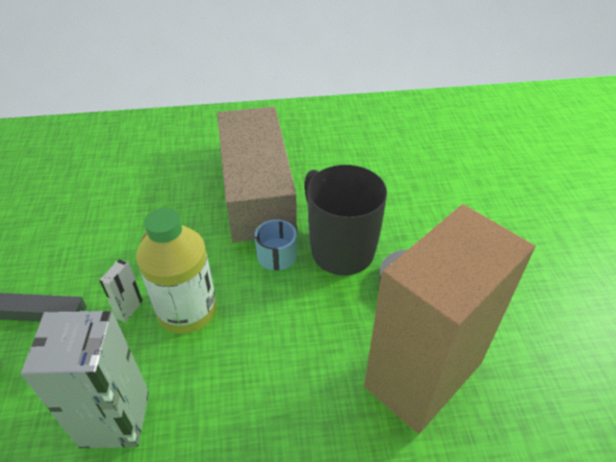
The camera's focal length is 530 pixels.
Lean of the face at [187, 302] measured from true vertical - 0 deg
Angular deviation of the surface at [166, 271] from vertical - 33 deg
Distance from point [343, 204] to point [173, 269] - 22 centimetres
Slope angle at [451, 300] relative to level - 0 deg
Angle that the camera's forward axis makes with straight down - 44 deg
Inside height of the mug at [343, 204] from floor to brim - 9 centimetres
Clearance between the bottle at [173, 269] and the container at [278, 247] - 6 centimetres
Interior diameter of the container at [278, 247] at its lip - 4 centimetres
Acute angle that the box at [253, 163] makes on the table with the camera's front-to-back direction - 10 deg
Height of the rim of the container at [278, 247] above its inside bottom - 3 centimetres
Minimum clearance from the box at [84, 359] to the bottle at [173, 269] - 6 centimetres
